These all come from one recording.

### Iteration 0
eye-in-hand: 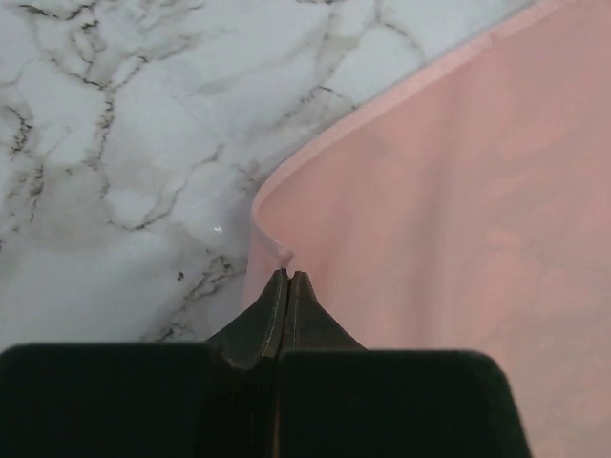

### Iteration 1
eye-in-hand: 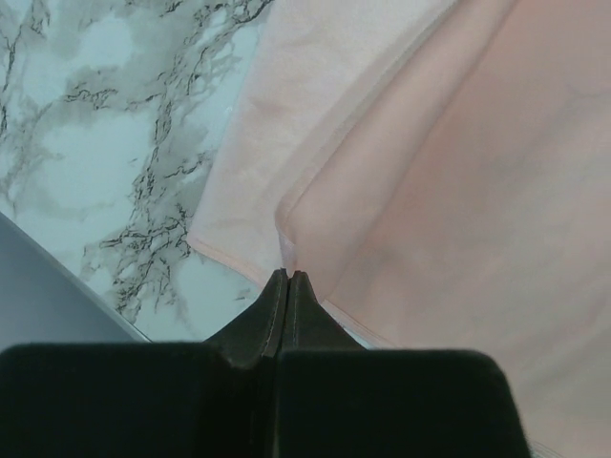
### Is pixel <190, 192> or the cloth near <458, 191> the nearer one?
The cloth near <458, 191>.

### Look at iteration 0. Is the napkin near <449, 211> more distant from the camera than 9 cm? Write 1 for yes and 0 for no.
1

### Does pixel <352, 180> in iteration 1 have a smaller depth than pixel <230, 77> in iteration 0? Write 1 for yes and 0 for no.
0


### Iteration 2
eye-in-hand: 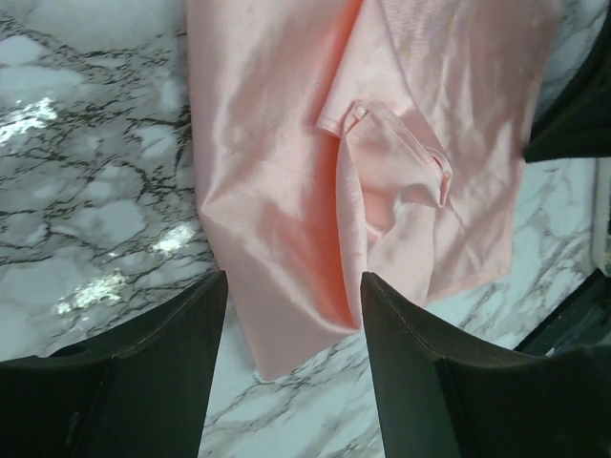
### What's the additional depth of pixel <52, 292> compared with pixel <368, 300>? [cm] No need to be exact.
5 cm.


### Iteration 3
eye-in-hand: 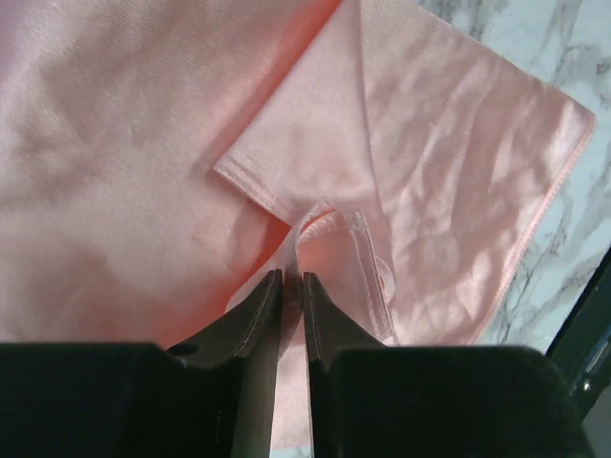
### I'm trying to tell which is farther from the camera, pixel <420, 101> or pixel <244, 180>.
Pixel <420, 101>.

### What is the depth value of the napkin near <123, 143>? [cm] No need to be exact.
13 cm.

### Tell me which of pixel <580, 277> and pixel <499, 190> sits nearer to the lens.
Pixel <499, 190>.

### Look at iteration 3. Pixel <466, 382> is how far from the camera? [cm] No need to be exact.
3 cm.


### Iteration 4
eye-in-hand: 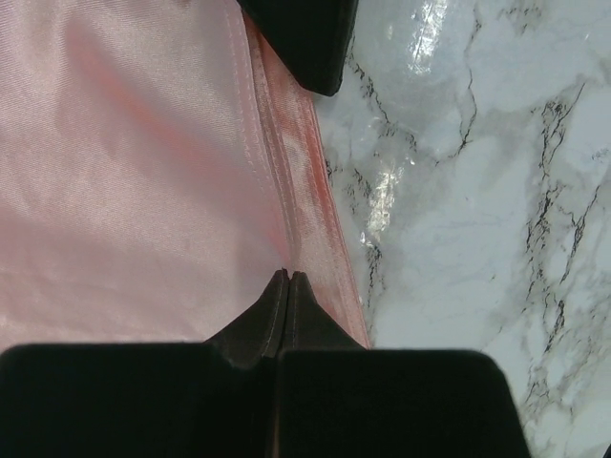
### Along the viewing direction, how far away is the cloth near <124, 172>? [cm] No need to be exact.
15 cm.

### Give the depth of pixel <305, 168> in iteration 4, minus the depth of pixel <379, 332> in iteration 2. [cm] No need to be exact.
4 cm.

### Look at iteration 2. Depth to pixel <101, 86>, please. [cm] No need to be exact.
17 cm.

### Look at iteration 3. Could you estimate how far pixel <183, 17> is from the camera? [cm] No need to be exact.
13 cm.

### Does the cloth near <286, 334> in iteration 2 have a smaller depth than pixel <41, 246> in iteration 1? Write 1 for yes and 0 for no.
1

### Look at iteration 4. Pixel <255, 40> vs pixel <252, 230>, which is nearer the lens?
Pixel <255, 40>.

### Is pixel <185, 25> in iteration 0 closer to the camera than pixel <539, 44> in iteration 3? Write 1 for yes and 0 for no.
1

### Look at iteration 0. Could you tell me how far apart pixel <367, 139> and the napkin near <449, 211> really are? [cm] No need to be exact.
5 cm.

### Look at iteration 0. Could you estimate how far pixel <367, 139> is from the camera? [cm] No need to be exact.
18 cm.

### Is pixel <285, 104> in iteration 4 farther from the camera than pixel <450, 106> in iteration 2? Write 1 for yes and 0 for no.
0

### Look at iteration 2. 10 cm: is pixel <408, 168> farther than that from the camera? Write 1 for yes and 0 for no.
1

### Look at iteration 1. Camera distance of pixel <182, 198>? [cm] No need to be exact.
25 cm.

